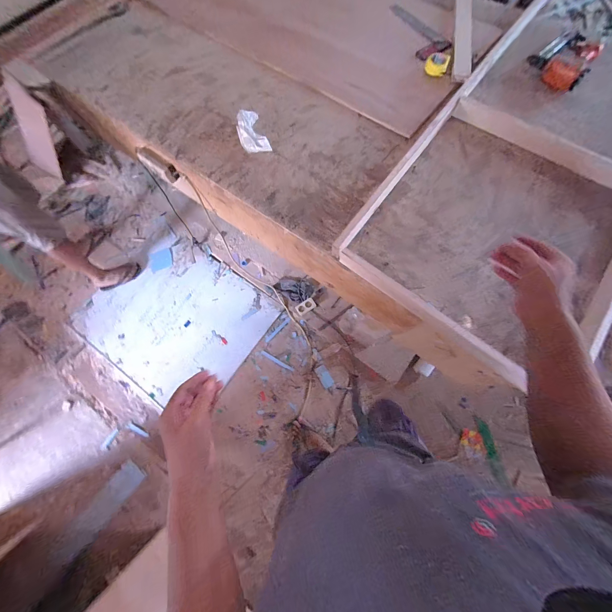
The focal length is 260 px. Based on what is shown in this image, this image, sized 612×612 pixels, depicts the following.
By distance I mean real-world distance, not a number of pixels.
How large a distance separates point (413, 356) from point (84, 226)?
2.06 m

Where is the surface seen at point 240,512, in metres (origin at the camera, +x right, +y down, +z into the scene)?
(-0.302, 0.948, 1.204)

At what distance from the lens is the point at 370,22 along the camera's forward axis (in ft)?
3.20

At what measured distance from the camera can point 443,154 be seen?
773mm

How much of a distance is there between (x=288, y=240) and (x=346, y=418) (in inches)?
38.22

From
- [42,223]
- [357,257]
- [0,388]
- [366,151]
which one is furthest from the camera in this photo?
[0,388]

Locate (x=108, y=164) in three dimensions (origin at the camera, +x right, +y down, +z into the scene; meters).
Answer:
(-1.294, -0.925, 1.720)

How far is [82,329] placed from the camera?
4.723ft

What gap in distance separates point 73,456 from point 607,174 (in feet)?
7.37

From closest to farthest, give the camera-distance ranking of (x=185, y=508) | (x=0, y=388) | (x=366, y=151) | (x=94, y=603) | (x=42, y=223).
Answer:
1. (x=185, y=508)
2. (x=366, y=151)
3. (x=94, y=603)
4. (x=42, y=223)
5. (x=0, y=388)

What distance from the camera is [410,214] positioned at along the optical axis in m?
0.70

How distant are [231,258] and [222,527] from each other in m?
1.37

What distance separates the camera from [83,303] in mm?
1488

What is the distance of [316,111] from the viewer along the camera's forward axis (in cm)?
81.7

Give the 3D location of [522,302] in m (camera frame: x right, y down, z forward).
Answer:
(0.379, -0.006, 0.458)

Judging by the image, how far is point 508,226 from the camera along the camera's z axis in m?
0.69

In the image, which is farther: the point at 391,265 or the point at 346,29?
the point at 346,29

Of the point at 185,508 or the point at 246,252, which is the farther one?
the point at 246,252

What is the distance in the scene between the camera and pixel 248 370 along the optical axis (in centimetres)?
139.1

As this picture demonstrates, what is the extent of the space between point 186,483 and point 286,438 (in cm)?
107.7

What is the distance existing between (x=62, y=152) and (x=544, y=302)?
2380 mm

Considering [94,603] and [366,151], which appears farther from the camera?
[94,603]

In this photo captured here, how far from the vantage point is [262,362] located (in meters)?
1.40
